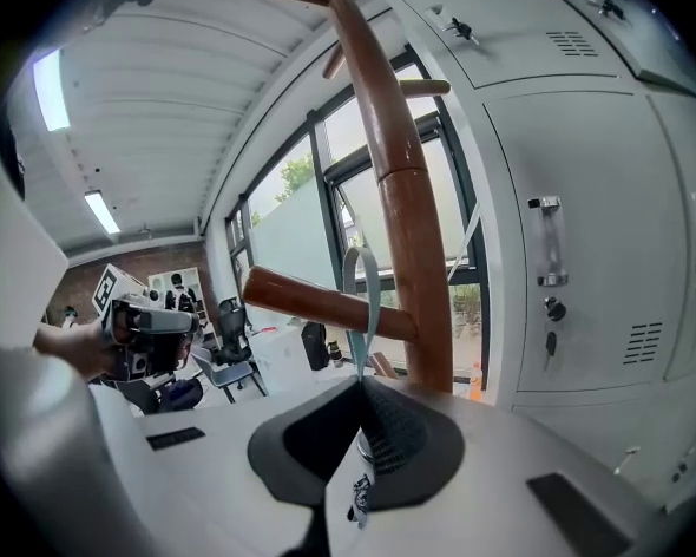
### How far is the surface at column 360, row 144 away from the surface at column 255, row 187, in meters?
About 1.77 metres

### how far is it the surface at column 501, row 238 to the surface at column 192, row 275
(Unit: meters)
About 4.73 metres

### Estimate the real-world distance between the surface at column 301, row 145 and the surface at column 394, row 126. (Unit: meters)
About 2.02 metres

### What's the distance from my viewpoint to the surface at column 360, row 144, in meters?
About 1.20 metres

